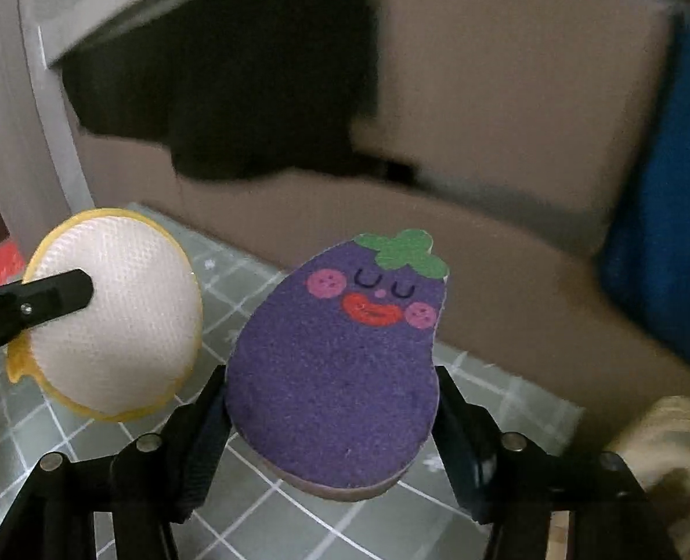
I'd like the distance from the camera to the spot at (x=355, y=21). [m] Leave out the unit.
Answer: 0.165
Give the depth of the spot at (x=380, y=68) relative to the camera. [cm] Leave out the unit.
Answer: 19.0
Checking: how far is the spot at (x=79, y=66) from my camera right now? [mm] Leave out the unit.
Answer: 375
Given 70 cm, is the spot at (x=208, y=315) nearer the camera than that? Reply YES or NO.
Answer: YES
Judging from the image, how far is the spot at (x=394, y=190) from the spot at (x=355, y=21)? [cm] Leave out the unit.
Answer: 11.9
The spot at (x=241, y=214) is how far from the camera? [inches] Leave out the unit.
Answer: 14.0
